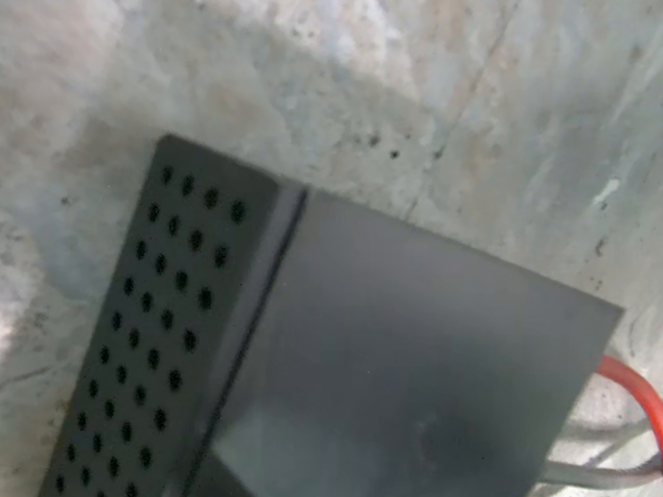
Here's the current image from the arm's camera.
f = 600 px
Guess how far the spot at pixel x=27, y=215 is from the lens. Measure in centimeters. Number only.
6.9
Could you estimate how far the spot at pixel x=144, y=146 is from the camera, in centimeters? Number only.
7.8
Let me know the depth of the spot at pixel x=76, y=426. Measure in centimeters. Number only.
7.9
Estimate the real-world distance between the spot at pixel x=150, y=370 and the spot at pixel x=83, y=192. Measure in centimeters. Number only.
2.3
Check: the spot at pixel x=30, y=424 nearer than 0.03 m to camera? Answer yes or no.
No
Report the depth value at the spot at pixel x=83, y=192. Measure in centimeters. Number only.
7.3
